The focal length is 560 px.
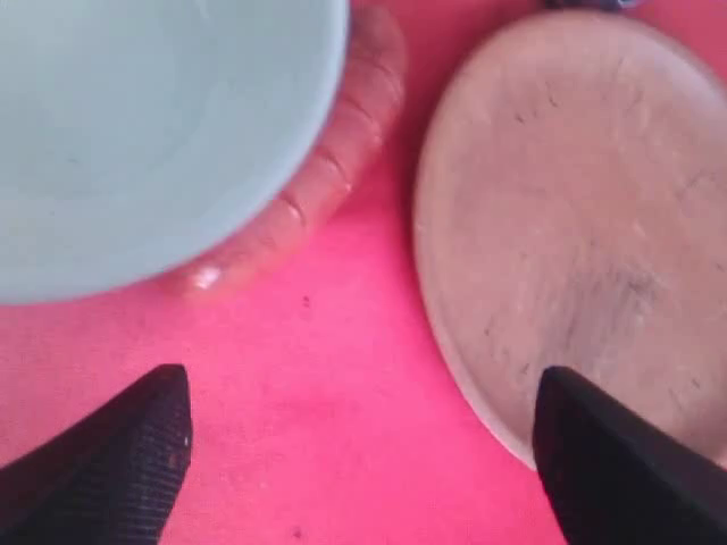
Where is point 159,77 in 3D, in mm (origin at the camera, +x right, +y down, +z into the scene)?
(-53, -46, 149)

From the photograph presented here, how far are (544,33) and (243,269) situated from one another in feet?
0.403

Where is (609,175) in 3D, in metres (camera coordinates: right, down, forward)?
(0.084, -0.025, 0.190)

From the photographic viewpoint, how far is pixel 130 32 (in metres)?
0.150

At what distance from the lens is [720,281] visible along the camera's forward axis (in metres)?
0.199

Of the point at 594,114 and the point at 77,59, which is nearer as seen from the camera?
the point at 77,59

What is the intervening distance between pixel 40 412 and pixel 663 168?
0.205 meters

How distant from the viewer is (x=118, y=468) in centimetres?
8.7

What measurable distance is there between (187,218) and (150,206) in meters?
0.023

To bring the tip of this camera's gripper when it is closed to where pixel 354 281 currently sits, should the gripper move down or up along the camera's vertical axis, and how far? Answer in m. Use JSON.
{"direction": "up", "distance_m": 0.025}

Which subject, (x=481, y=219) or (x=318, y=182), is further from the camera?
(x=481, y=219)

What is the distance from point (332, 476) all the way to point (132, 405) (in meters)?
0.078

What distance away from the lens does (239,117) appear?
0.442 feet

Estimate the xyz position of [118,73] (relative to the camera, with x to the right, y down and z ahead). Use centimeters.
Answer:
(-6.3, -4.6, 14.7)

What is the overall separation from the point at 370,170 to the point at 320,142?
32mm

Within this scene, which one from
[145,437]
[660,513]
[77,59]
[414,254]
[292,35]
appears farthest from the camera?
[414,254]

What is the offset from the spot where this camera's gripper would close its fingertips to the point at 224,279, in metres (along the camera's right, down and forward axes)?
(-0.034, -0.027, 0.011)

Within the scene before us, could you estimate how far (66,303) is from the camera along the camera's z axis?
0.141m

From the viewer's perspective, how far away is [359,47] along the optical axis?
146 millimetres

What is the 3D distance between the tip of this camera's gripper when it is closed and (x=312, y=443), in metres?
0.044

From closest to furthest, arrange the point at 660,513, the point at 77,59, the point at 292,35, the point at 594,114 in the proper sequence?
the point at 660,513 → the point at 292,35 → the point at 77,59 → the point at 594,114

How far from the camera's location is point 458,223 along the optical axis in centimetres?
16.7

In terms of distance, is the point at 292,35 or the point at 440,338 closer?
the point at 292,35

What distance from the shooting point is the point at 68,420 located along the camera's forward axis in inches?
5.46

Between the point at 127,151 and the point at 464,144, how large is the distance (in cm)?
9.4

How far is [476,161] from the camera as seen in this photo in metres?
0.171

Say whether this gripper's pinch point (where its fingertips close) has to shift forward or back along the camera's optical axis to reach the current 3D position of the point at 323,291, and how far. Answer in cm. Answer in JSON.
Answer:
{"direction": "forward", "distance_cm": 4.1}
